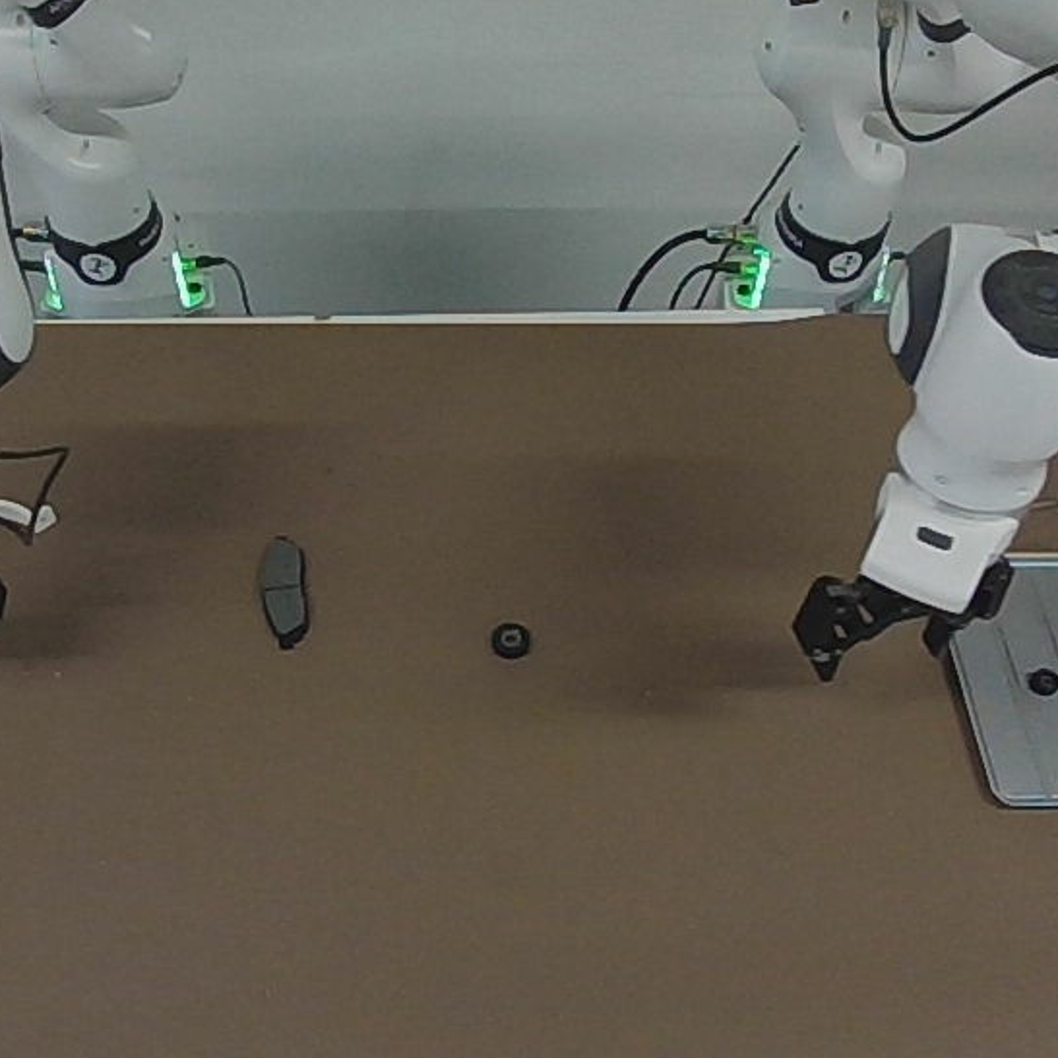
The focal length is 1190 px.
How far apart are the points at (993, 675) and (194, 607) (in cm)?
68.0
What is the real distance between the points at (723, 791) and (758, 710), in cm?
8.2
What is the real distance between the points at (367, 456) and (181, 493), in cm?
17.7
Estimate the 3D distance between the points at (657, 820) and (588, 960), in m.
0.122
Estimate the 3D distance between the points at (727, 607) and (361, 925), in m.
0.415
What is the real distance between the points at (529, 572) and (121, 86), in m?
0.592
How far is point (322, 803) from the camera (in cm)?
92.6
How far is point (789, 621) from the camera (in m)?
1.037
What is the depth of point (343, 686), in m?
0.990
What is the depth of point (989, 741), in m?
0.959
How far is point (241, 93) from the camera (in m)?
1.720
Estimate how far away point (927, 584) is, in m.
0.702
